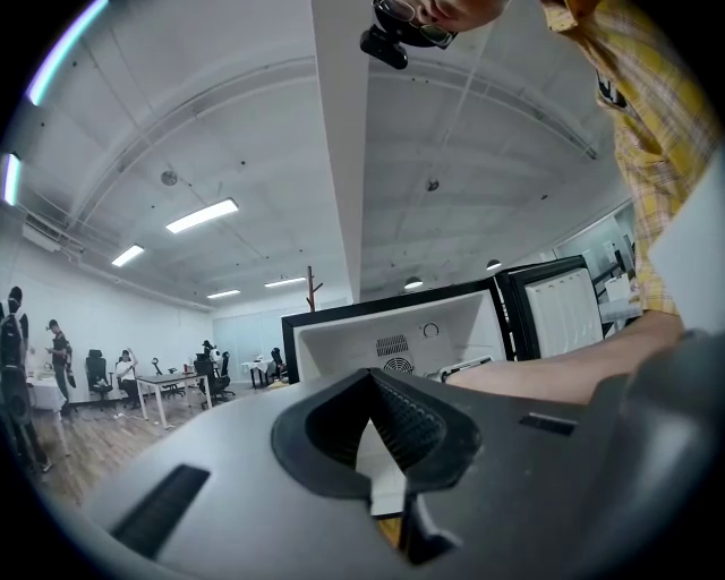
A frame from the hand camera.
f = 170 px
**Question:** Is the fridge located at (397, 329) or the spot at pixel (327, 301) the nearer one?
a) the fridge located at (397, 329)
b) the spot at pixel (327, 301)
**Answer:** a)

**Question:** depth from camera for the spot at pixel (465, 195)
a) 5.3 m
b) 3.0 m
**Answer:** b)

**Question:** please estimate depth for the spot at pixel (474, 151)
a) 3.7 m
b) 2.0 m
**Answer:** b)

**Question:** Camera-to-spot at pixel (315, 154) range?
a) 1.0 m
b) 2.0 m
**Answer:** b)

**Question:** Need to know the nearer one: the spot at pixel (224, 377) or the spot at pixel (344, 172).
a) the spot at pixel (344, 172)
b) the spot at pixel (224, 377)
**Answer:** a)

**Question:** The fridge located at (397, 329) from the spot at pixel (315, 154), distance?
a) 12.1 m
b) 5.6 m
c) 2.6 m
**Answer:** c)

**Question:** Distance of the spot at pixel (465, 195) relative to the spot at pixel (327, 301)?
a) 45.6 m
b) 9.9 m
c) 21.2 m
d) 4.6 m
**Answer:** d)

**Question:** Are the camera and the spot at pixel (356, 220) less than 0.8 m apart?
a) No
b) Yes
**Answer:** a)

